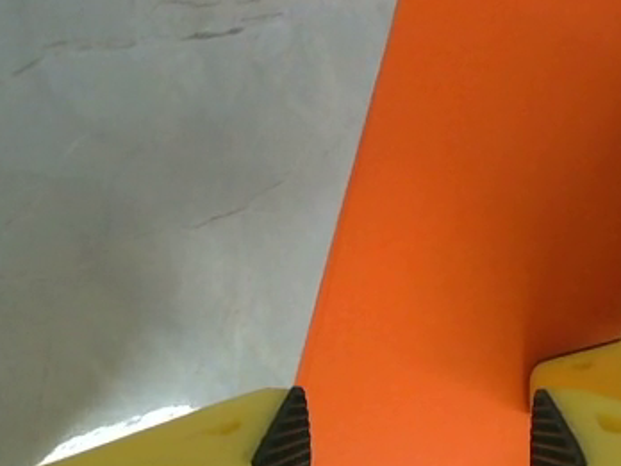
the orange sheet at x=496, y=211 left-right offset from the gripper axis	right by 0.018 meters
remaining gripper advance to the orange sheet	0.065 meters
